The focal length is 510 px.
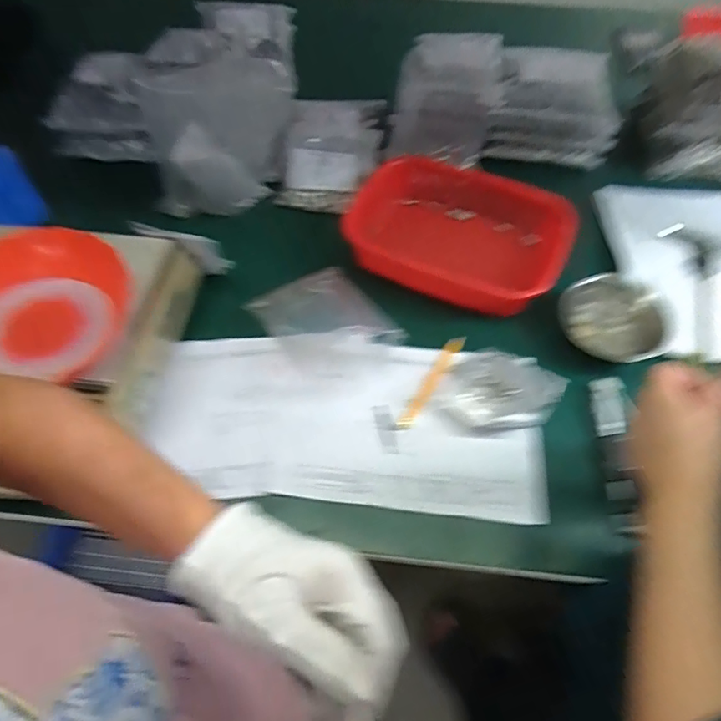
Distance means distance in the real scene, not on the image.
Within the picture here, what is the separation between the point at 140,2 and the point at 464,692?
132.3 cm

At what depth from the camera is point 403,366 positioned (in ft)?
2.146

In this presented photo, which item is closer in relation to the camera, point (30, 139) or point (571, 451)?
point (571, 451)

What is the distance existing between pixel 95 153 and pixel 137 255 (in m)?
0.288

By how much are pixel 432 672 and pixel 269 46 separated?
117.3 cm

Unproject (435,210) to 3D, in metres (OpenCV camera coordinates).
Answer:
(0.115, -0.229, 0.772)

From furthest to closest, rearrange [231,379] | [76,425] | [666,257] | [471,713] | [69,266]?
[471,713], [666,257], [231,379], [69,266], [76,425]

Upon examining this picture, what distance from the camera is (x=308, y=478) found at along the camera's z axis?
0.581 metres

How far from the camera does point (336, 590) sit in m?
0.253

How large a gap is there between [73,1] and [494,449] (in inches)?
37.56

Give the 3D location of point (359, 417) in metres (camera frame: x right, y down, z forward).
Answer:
(-0.001, 0.067, 0.613)

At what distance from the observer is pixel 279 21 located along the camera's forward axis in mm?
878

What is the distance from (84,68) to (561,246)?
28.34 inches

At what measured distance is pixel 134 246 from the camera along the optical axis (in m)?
0.610

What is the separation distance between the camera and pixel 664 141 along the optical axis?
2.504 ft

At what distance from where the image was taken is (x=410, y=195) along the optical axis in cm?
76.6

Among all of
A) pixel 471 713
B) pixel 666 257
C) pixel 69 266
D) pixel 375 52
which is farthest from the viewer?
pixel 375 52

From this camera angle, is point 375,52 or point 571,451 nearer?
point 571,451

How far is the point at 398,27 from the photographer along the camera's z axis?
1017 millimetres

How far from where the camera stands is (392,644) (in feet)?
0.823

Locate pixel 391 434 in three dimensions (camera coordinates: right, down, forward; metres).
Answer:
(0.036, 0.085, 0.604)

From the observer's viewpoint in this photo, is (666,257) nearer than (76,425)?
No

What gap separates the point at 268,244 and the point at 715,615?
25.41 inches
